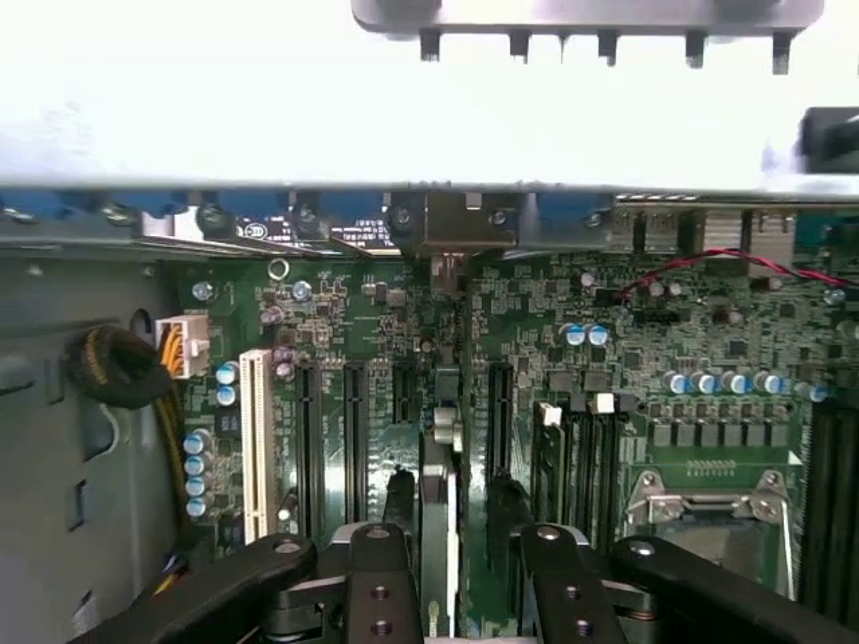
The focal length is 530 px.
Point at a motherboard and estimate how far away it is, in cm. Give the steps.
Pixel: (568, 389)
Opposite edges: (186, 453), (809, 434)
Size in pixels = √((809 − 186)² + (453 − 434)²) = 623 px
Physical size ≈ 27.1 cm
Depth = focal length × physical size ÷ size in pixels = 530 × 27.1 ÷ 623 = 23.1 cm
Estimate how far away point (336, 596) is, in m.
0.09
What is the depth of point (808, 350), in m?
0.23
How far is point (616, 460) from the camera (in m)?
0.23
